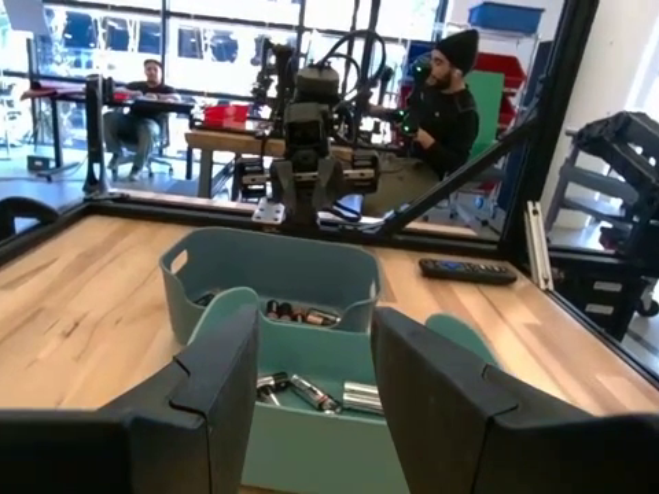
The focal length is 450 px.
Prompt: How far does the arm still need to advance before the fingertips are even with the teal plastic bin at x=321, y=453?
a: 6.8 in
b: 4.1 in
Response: b

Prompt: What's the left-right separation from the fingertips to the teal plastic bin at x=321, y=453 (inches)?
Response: 0.6 in to the right

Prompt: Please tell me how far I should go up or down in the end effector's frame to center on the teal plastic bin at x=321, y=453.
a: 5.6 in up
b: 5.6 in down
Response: b

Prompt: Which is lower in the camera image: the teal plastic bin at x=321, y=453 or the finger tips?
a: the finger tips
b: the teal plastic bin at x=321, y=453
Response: b

